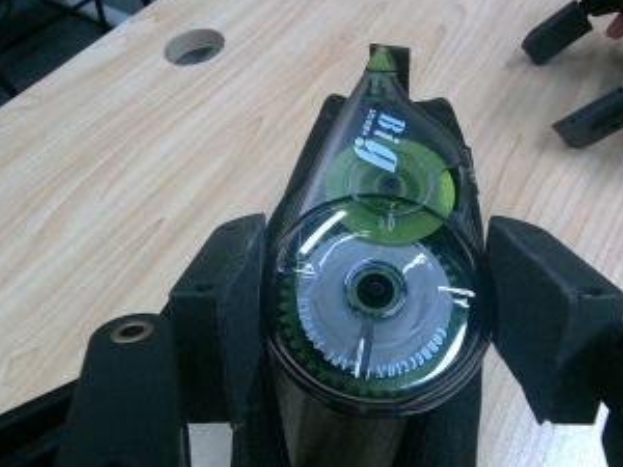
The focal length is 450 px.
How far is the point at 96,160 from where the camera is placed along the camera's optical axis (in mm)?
309

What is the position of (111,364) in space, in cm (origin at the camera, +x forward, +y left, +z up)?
(6.3, 2.8, -1.8)

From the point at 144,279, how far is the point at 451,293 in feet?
0.653

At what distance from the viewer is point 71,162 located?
31.2 cm

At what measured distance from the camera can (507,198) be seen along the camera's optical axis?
0.250 m

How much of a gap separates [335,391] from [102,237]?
0.730 ft

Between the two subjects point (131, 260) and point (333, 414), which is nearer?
point (333, 414)

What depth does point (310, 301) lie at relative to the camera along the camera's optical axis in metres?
0.094

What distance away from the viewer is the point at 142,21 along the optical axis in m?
0.404

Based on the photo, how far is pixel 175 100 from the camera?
33.6 centimetres

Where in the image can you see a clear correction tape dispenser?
(376, 299)

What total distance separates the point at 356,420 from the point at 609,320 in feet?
0.477

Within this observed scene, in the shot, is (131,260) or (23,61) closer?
(131,260)

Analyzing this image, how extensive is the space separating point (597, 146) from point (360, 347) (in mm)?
248

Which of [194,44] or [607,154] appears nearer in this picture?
[607,154]

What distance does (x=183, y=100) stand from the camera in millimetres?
335

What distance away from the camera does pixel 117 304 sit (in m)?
0.244

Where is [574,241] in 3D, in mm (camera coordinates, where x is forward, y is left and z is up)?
(230, -138, -4)
